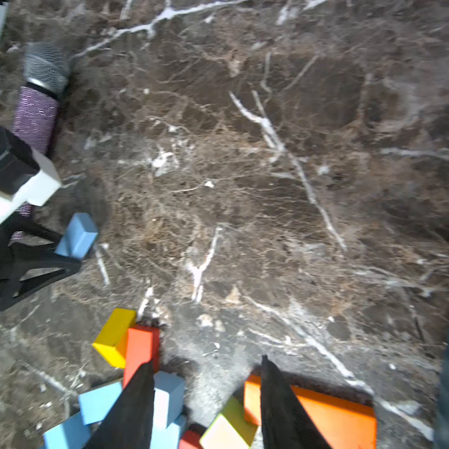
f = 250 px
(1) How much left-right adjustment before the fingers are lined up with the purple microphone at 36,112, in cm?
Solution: left 21.2cm
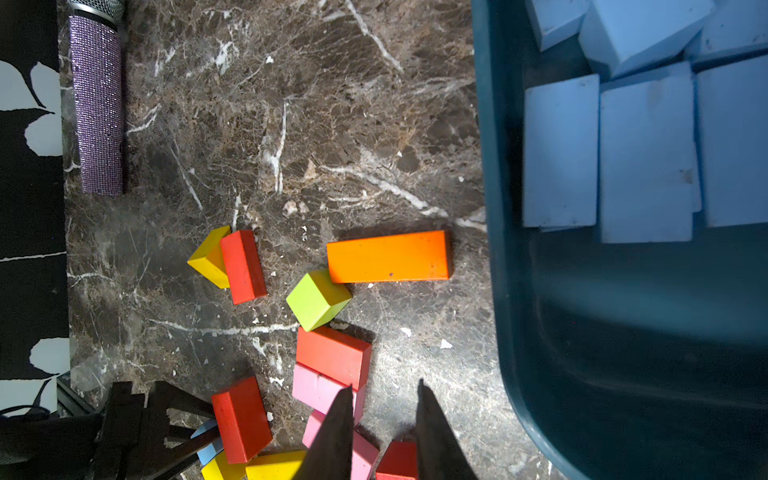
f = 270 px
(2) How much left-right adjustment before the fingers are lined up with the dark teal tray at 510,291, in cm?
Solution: right 5.0cm
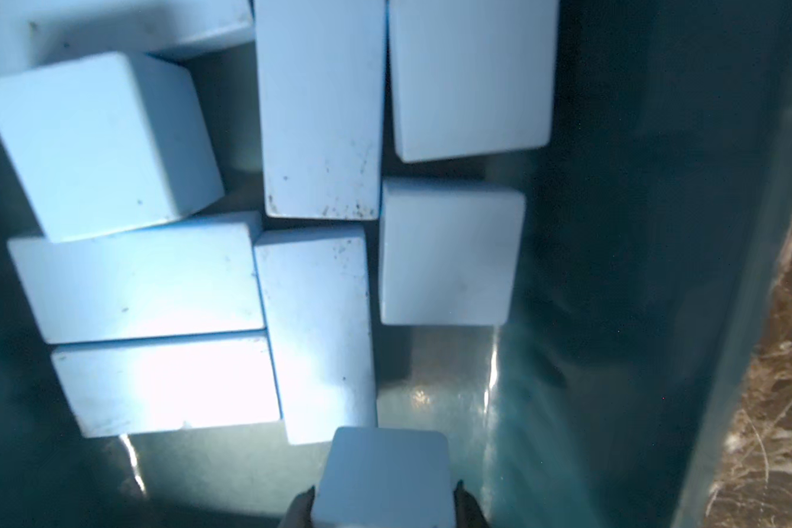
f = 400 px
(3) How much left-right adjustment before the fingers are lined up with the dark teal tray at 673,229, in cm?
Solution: right 4.8cm
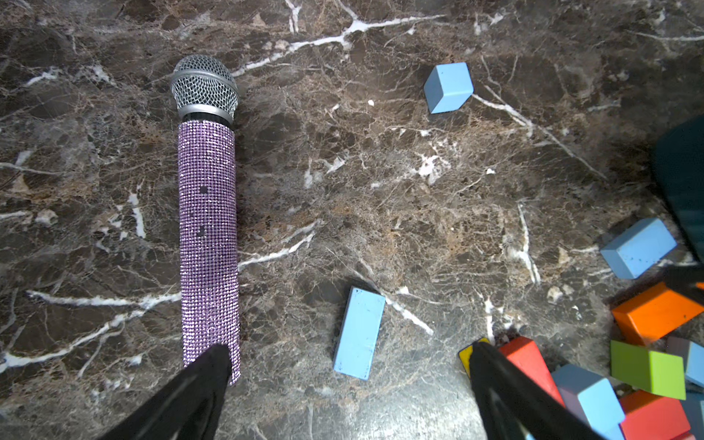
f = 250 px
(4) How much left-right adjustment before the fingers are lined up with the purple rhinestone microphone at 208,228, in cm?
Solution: left 9.7cm
